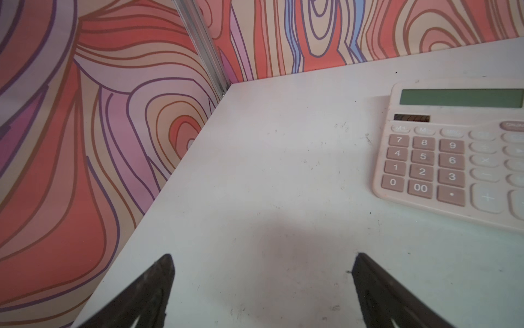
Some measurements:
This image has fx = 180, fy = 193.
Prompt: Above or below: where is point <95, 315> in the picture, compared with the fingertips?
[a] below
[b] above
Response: a

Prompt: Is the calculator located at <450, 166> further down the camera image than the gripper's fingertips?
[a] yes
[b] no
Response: b

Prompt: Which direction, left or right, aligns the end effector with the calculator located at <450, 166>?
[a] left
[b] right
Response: b

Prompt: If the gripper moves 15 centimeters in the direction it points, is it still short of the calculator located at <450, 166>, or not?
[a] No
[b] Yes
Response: a

